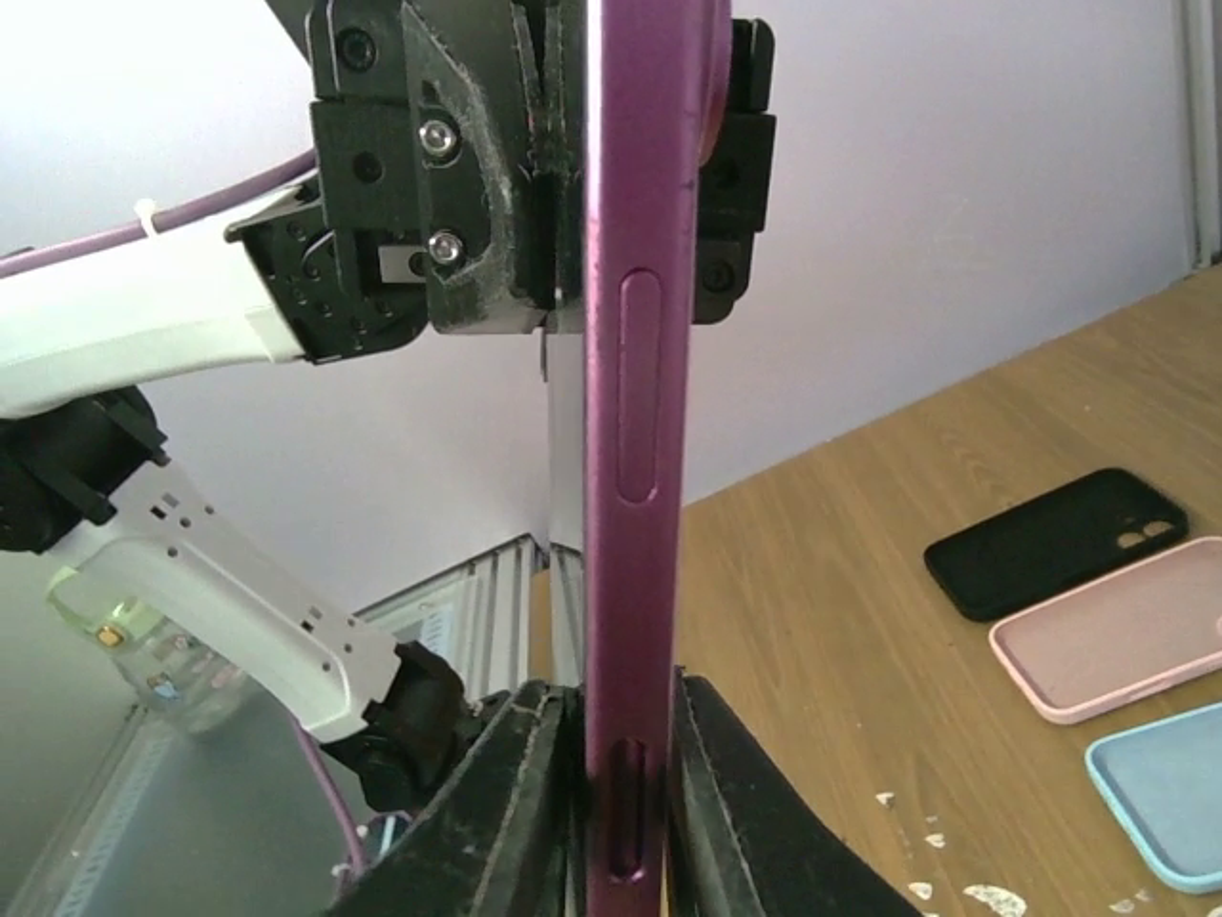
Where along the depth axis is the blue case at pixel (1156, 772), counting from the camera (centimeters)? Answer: 37.0 centimeters
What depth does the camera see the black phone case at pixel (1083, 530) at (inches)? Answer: 19.5 inches
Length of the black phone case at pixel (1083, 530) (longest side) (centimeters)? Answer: 15.3 centimeters
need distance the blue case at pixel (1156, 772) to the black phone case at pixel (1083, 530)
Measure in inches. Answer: 6.8 inches
